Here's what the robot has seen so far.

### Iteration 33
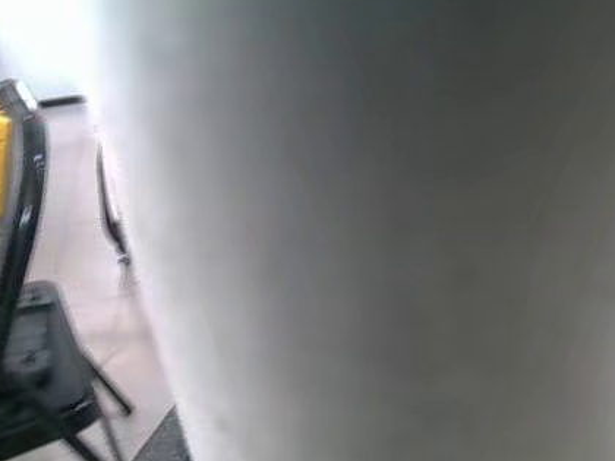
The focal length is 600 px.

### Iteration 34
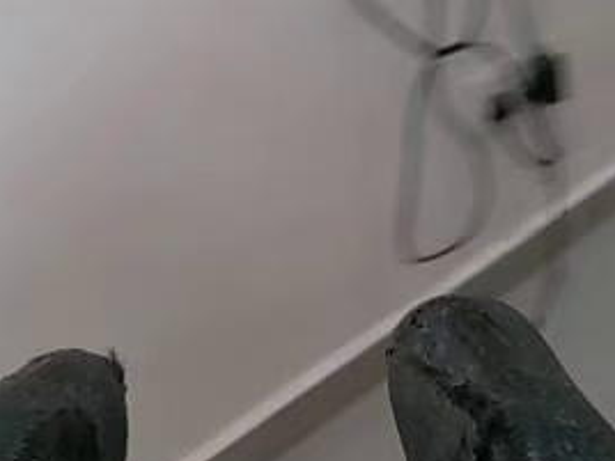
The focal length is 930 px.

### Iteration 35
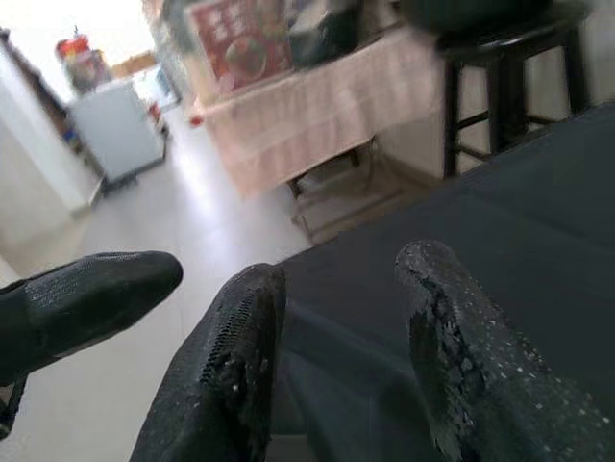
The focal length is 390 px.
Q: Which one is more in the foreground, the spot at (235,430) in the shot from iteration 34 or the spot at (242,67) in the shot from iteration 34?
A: spot at (242,67) in the shot from iteration 34
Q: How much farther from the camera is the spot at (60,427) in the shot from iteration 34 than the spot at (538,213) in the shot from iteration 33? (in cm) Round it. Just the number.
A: 3
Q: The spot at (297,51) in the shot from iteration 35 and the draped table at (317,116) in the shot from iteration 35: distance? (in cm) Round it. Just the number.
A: 14
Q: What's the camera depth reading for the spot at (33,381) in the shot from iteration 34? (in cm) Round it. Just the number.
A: 9
